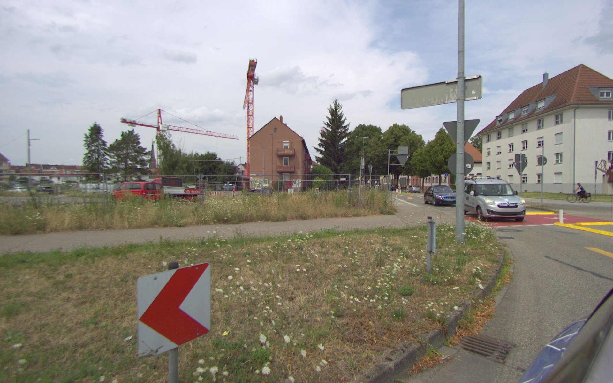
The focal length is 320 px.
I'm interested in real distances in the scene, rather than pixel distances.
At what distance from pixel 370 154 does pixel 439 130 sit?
63.4 feet

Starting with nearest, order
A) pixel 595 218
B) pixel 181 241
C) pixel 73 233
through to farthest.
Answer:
1. pixel 181 241
2. pixel 73 233
3. pixel 595 218

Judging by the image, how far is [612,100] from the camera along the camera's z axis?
1622 inches

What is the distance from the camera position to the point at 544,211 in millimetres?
16668

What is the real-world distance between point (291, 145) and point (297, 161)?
290cm

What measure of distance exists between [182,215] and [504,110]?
227 ft

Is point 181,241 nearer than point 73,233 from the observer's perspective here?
Yes

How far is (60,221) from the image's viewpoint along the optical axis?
10868mm

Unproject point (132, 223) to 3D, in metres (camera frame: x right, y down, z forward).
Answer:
(-6.18, 1.25, 11.49)

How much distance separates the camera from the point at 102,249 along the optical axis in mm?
7425

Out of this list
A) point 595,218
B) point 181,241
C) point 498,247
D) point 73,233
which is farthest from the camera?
point 595,218

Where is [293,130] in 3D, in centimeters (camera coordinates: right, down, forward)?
(-157, -981, 5607)

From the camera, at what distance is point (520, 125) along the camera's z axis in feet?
176

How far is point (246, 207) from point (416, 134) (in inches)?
2777

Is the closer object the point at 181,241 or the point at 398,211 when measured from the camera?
the point at 181,241

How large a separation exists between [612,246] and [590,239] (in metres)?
1.15

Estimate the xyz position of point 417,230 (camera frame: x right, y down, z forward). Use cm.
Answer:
(350, 124, 962)

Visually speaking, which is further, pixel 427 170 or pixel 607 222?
pixel 427 170

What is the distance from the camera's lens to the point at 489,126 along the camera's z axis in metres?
63.5

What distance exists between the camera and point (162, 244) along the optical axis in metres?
7.84

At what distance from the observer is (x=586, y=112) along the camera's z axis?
42.1 metres

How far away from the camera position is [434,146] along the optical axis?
55.9m

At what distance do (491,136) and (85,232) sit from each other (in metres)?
70.1
